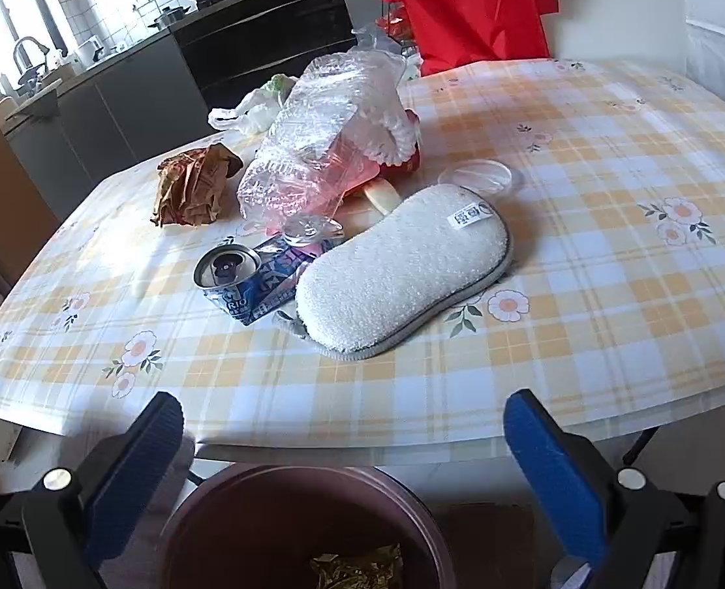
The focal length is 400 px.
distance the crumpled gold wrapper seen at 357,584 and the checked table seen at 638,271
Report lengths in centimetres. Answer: The estimated distance from the checked table seen at 638,271 to the crumpled gold wrapper seen at 357,584 is 46.9 centimetres.
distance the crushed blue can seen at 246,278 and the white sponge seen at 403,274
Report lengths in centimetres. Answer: The estimated distance from the white sponge seen at 403,274 to the crushed blue can seen at 246,278 is 11.8 centimetres.
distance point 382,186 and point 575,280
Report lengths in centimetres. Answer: The estimated distance from point 575,280 to point 382,186 is 18.2 centimetres.
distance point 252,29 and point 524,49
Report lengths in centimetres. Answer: The estimated distance from point 524,49 to point 252,29 is 167.9 centimetres.
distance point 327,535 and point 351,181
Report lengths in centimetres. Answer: The estimated distance from point 351,181 to point 327,535 is 40.0 centimetres.
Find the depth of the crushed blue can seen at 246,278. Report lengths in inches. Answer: The crushed blue can seen at 246,278 appears at a camera distance of 11.5 inches.
